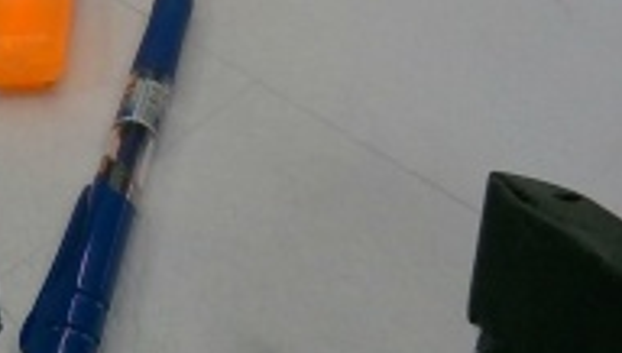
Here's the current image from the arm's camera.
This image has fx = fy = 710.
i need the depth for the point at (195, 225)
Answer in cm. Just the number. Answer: 16.4
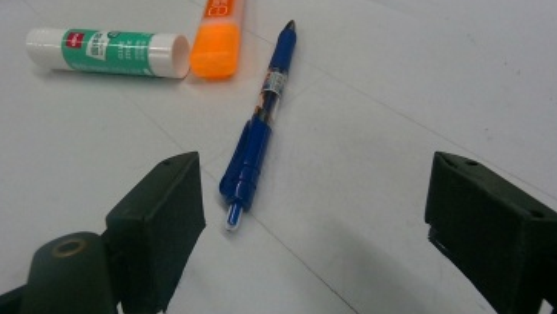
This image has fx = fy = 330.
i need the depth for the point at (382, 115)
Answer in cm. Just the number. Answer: 17.4
